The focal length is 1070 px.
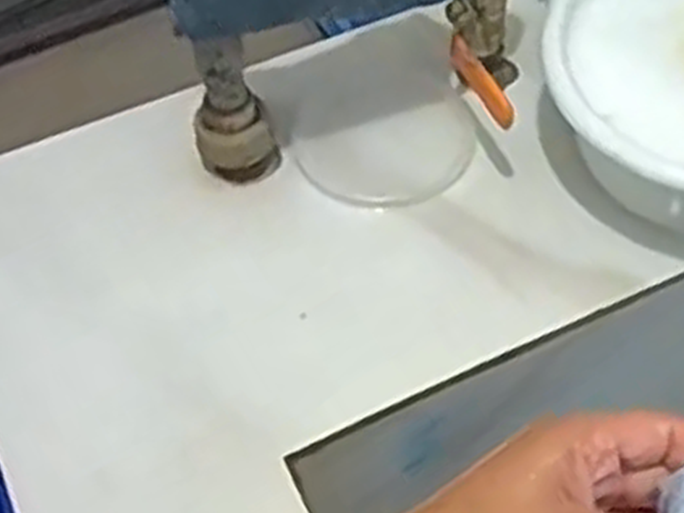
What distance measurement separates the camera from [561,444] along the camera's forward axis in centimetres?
34.7

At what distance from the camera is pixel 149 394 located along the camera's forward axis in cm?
59.4

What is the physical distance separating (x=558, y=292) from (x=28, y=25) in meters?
1.520

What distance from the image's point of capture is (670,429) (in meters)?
0.352

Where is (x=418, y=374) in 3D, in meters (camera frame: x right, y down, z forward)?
(0.040, 0.062, 0.564)

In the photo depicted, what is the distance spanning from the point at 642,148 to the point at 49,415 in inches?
13.95

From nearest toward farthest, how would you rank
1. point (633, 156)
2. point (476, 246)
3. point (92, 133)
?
point (633, 156) → point (476, 246) → point (92, 133)

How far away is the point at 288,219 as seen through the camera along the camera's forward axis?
637mm

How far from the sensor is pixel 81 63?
1965 millimetres

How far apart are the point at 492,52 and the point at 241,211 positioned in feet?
0.606

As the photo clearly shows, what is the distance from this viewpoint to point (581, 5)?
623 millimetres

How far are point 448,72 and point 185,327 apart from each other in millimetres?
237

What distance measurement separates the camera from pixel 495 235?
2.051ft

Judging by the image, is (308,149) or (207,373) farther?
(308,149)

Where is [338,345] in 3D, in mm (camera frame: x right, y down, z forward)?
(-2, 48, 582)

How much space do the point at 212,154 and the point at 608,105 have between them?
22.9 centimetres

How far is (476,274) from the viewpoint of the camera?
0.607m

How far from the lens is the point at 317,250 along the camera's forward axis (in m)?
0.623

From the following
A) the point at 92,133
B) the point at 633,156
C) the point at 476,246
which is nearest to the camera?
the point at 633,156

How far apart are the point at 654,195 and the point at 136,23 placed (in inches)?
58.48

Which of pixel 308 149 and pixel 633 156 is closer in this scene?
pixel 633 156

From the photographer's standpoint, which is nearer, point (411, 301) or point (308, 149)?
point (411, 301)

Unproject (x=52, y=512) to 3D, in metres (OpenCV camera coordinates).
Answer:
(-0.148, 0.131, 0.555)
